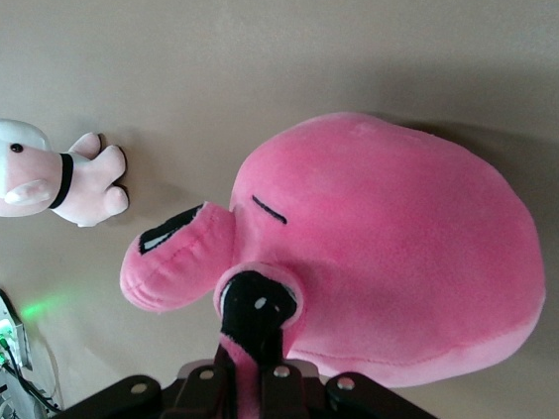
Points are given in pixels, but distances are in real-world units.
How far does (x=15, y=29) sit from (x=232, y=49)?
0.464m

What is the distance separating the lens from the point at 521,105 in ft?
0.768

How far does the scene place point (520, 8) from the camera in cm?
22.1

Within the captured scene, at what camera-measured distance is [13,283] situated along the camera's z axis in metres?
0.976

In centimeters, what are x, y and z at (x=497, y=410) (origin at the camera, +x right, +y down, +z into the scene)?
(17.0, 15.7, 30.0)

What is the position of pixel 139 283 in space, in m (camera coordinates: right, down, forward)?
(-0.060, 0.032, 0.165)

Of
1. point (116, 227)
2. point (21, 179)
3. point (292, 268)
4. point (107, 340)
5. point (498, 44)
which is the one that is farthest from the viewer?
point (107, 340)

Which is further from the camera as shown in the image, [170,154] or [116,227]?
[116,227]

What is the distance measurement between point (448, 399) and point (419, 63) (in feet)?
0.891

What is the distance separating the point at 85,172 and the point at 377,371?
434 mm

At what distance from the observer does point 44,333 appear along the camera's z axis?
93.2 centimetres

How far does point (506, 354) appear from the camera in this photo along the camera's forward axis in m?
0.180

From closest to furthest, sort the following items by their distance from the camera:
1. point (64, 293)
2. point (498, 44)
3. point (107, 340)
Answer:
1. point (498, 44)
2. point (107, 340)
3. point (64, 293)

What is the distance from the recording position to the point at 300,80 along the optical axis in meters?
0.320

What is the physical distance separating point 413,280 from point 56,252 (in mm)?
758

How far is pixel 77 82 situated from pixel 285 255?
0.500 metres

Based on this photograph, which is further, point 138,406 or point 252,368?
point 252,368

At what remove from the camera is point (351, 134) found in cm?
19.4

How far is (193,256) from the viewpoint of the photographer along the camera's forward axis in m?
0.172

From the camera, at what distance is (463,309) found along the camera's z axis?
16.3 centimetres

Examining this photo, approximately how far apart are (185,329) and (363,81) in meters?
0.410

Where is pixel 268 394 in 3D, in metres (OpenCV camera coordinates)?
(-0.003, 0.051, 0.106)

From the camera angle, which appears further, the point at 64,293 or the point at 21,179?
the point at 64,293
